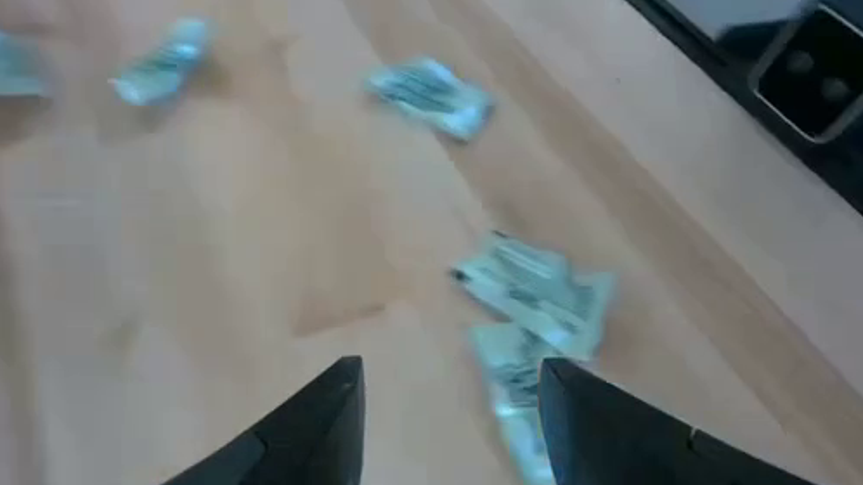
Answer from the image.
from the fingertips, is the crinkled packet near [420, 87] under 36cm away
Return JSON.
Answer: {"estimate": true}
